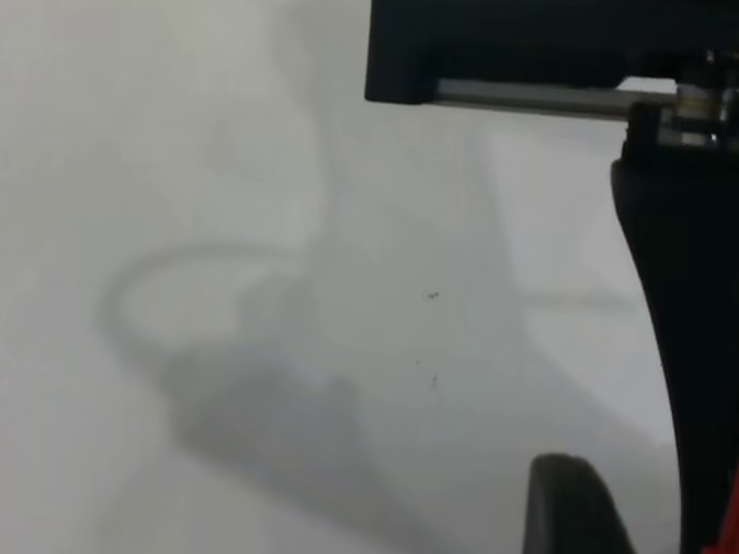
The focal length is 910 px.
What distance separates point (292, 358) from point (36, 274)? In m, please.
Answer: ~0.081 m
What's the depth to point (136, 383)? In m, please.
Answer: ~0.263 m
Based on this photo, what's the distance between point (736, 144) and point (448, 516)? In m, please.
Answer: ~0.168 m
